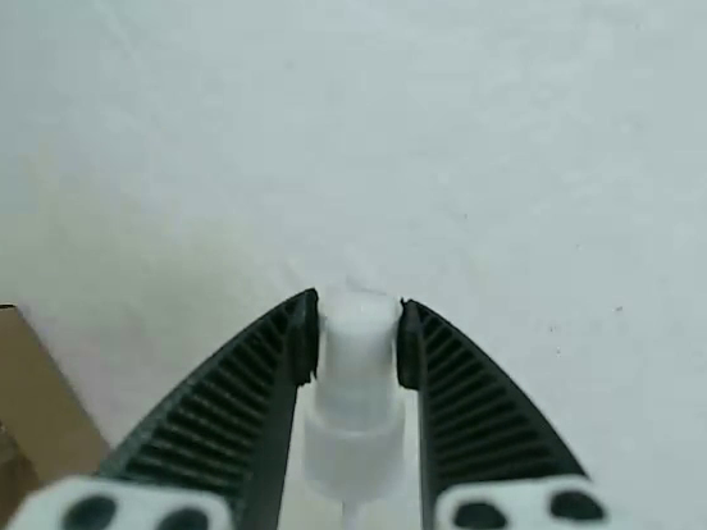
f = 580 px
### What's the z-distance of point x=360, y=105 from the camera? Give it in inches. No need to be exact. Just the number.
11

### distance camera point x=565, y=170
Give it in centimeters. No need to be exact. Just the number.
26

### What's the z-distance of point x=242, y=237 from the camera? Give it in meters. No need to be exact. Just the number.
0.28

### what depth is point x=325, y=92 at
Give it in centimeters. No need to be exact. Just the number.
27

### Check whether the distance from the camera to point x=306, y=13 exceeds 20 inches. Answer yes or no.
No

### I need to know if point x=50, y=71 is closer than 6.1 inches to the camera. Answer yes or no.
No

